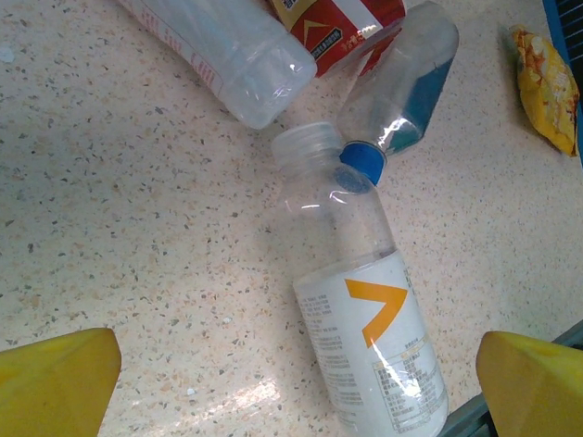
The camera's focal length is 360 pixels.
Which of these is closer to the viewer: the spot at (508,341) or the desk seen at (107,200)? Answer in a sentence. Comparing the spot at (508,341) with the desk seen at (107,200), the nearer to the camera is the spot at (508,341).
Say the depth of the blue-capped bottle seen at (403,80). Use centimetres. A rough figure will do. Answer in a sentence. From where the picture was taken, the blue-capped bottle seen at (403,80) is about 25 cm away.
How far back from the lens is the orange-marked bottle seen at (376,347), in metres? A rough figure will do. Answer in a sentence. Measured from the camera, the orange-marked bottle seen at (376,347) is 0.18 m away.
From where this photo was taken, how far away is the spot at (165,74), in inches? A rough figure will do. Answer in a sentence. The spot at (165,74) has a depth from the camera of 8 in.
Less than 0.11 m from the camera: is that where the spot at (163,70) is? no
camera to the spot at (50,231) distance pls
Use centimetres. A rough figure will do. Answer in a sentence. The spot at (50,231) has a depth from the camera of 17 cm.
